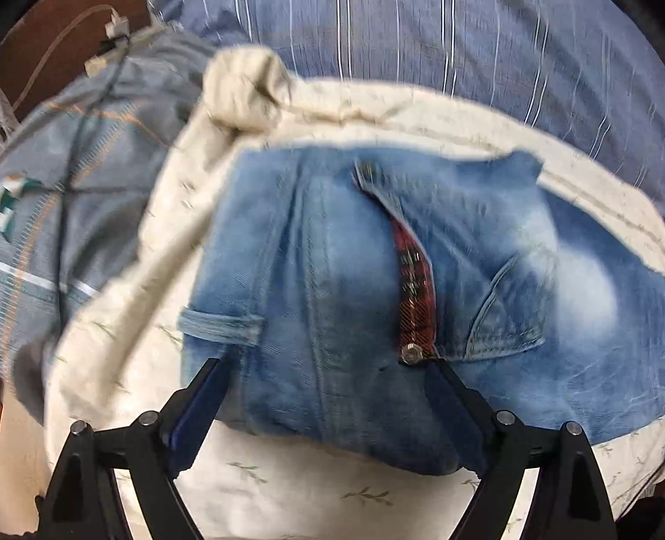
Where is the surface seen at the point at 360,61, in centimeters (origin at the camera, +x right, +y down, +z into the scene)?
(4.3, -30.0, 30.3)

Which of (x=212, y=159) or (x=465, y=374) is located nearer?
(x=465, y=374)

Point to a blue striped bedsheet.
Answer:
(437,41)

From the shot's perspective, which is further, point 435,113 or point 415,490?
point 435,113

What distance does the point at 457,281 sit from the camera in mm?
125

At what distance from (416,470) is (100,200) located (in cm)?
29.5

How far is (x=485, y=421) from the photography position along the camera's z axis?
0.063m

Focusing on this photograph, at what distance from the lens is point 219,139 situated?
23.5cm

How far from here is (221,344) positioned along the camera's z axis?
118mm

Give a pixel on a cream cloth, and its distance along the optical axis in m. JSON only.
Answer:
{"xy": [139, 302], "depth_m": 0.154}

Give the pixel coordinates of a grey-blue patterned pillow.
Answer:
[50,196]

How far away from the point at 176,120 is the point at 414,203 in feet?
0.827

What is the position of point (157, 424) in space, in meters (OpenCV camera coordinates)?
(-0.052, 0.045, 0.059)

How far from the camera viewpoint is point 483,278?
0.418 feet

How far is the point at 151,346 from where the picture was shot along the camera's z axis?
152 mm

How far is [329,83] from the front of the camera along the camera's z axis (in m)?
0.310

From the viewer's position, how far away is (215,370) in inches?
3.72

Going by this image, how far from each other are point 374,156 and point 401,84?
0.838 ft

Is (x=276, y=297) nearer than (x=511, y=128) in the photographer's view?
Yes

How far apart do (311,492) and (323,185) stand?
17.6 cm
